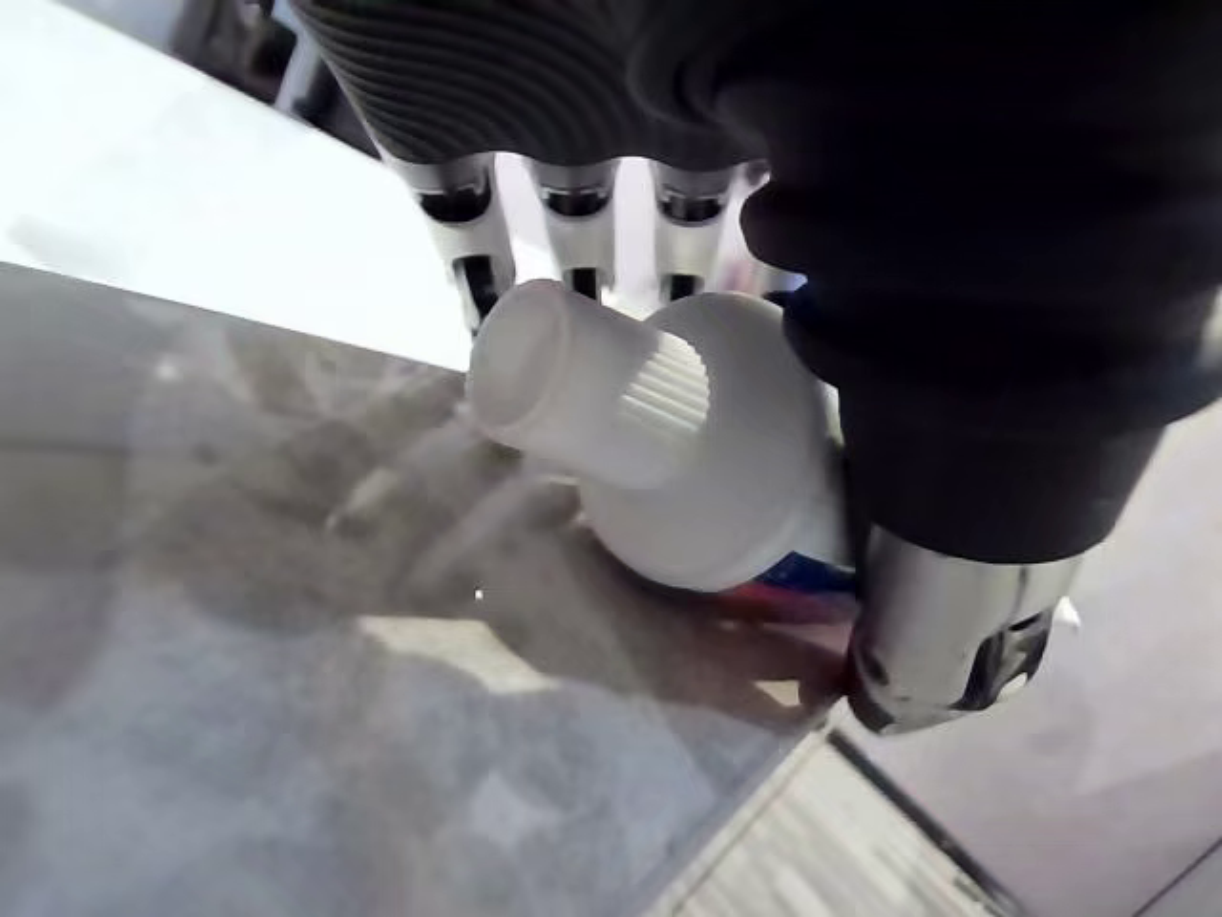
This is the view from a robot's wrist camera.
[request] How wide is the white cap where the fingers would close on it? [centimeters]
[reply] 2.0 centimetres
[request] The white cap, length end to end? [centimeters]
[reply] 3.2 centimetres
